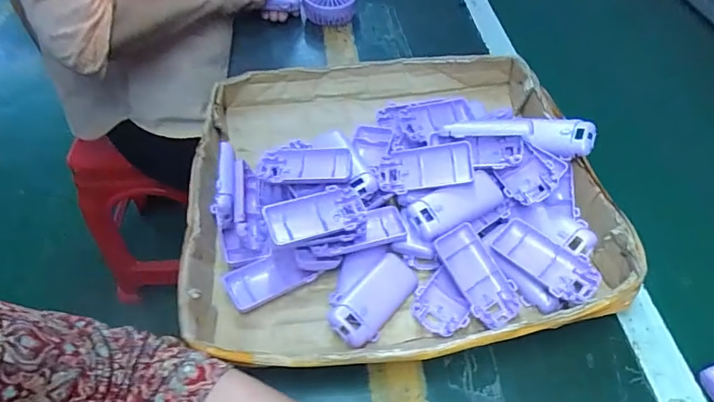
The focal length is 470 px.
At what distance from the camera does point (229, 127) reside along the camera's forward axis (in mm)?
593

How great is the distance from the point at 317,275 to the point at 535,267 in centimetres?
20.7

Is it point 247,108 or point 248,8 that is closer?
point 247,108

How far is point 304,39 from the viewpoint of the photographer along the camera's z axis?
781mm

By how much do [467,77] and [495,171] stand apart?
7.95 inches

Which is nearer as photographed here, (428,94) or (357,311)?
(357,311)

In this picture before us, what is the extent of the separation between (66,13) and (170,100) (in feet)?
0.784

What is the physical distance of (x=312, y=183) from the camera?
469 mm

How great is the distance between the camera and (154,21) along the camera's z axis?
0.677 m

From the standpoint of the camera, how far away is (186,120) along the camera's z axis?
82.4cm

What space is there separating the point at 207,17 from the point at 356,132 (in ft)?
1.154

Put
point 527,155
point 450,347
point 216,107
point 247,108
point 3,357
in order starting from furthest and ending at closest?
point 247,108 → point 216,107 → point 527,155 → point 450,347 → point 3,357

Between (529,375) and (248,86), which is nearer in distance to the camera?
(529,375)

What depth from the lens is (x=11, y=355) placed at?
25.8 centimetres

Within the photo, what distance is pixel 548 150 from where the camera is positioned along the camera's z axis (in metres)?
0.507

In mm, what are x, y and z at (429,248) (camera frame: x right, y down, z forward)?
(71, 47, 458)

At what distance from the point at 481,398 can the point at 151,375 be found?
0.873 ft

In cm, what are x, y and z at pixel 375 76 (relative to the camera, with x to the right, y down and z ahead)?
(2.5, -16.8, 62.8)

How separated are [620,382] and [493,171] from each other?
0.222 metres

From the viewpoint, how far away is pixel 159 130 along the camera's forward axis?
32.11 inches

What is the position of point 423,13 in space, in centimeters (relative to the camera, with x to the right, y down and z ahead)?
(12.3, -34.6, 86.1)

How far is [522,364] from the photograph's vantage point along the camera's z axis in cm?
41.7

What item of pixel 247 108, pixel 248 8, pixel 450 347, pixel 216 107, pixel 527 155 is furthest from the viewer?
pixel 248 8
